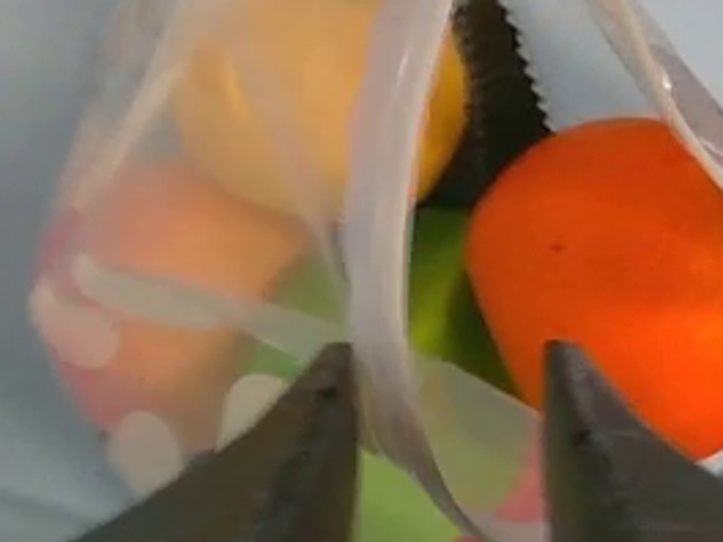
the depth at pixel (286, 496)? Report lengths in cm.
Roughly 9.3cm
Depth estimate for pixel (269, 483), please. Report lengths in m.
Roughly 0.095m
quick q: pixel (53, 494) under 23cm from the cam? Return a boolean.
False
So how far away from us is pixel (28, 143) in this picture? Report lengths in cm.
Roughly 33.6cm
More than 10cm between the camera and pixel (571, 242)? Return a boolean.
True
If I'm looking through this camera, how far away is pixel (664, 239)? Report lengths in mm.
Roughly 206mm
